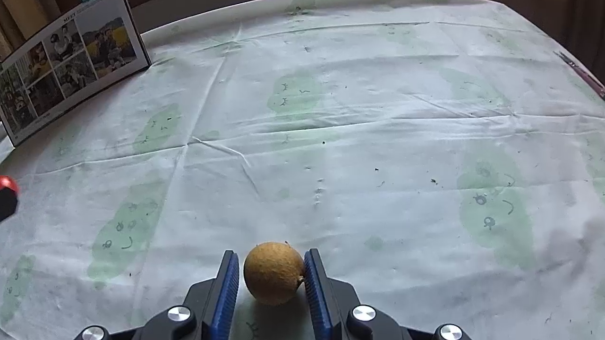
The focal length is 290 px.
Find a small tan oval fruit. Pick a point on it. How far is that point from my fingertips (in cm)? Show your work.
Where the fingertips would meet: pixel (273, 265), depth ≈ 12.9 cm
Small tan oval fruit: pixel (272, 270), depth ≈ 10.8 cm
Forward = object depth - fingertip depth = 10.8 - 12.9 = -2.1 cm
Right of the fingertips ≈ -0.1 cm
Down from the fingertips ≈ -0.4 cm
Straight-line distance = √(forward² + right² + down²) = √((-2.1)² + (-0.1)² + (-0.4)²) = 2.1 cm
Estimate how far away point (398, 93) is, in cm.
19.8
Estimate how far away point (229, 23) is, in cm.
37.9
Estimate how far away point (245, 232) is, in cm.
15.1
